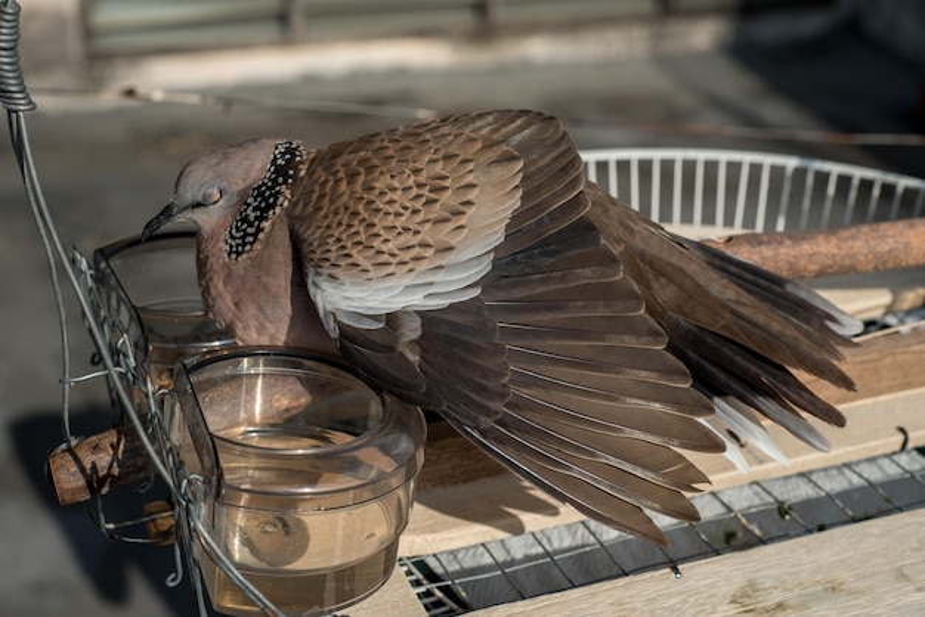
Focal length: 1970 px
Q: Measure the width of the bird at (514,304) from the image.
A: That'd be about 119 millimetres.
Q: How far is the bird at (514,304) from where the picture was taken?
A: The camera is 730 millimetres from the bird at (514,304).
